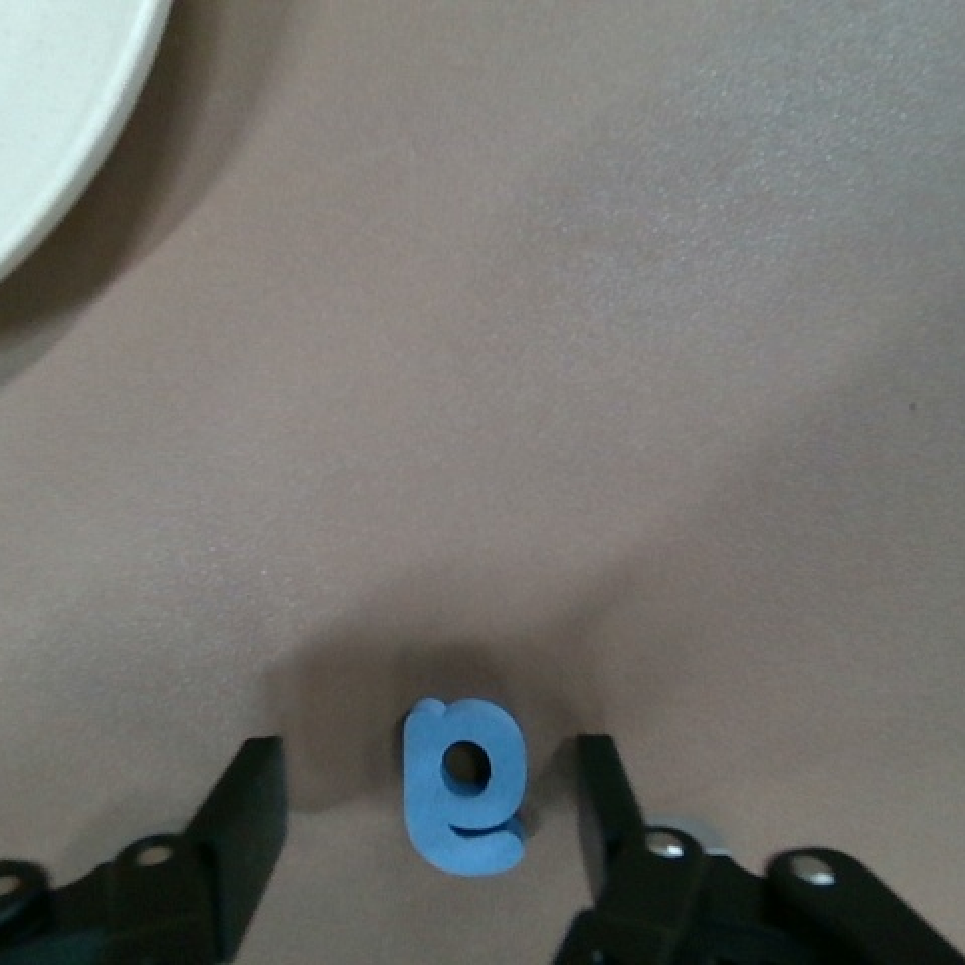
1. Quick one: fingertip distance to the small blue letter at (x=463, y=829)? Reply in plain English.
From the end effector fingertips to the small blue letter at (x=463, y=829) it is 1.6 centimetres.
